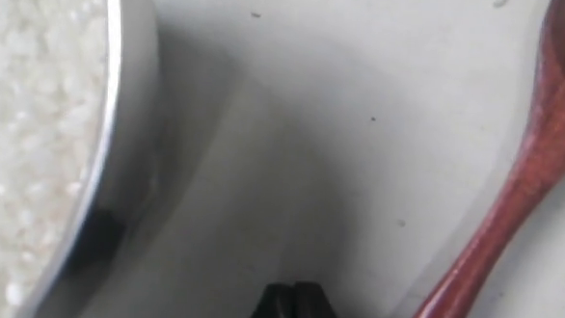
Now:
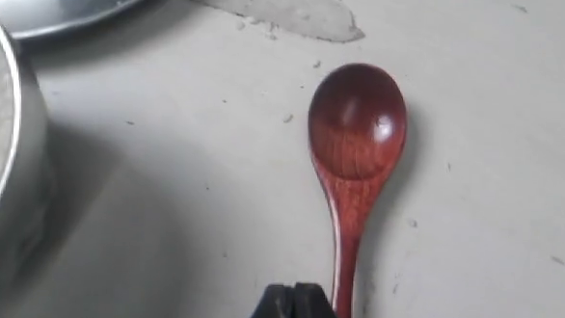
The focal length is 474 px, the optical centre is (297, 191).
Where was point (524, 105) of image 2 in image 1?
out of view
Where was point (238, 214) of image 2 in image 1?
[423, 157]
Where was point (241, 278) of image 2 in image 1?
[430, 254]
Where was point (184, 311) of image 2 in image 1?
[349, 296]
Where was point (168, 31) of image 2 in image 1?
out of view
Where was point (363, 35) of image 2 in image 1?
out of view
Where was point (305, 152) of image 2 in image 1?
[530, 57]
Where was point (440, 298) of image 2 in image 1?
out of view
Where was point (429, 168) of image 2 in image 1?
out of view
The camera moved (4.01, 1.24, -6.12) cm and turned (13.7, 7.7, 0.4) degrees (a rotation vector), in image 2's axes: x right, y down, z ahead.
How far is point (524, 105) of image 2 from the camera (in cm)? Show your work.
Match in image 1: out of view, so can't triangulate
Depth ~ 20.4 cm
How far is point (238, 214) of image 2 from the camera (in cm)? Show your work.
Match in image 1: (423, 157)
Lens distortion: small
With the camera's turn undone = (423, 157) rotated by (-13.7, -7.7, -0.4) degrees = (358, 270)
Parallax in x = 358 - 238 = 120 px
Pixels from centre = 358 - 297 = 61 px
Depth = (focal length * move right - pixels from centre * move ahead) / parallax = (474 * 4.01 - 61 * (-6.12)) / 120 = (1900.74 - (-373.32)) / 120 = 2274.06 / 120 = 19.0 cm
